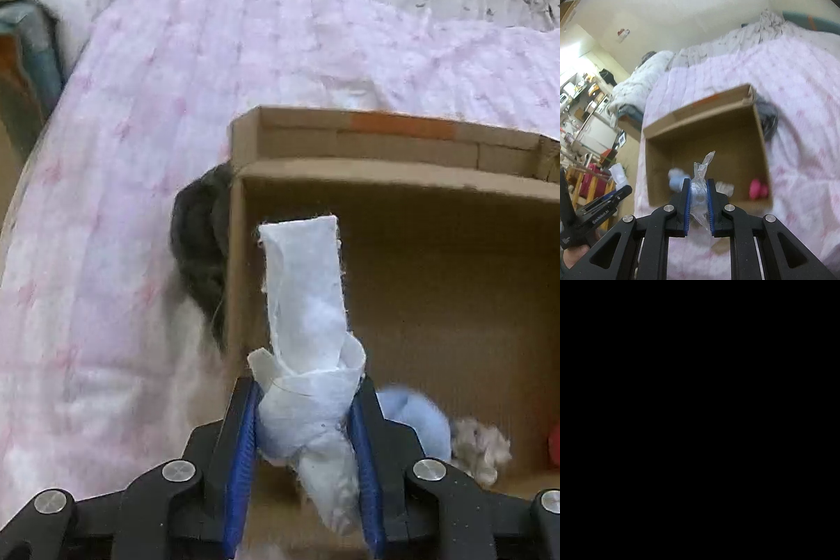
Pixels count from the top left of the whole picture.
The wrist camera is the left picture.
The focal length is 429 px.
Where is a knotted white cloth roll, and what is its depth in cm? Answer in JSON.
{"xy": [307, 331], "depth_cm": 10.2}
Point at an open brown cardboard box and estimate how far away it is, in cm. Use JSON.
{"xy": [481, 289], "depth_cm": 30.9}
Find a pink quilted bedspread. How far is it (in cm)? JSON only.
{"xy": [140, 193], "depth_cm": 39.6}
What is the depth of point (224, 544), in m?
0.065
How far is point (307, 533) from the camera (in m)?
0.179
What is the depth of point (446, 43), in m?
0.660
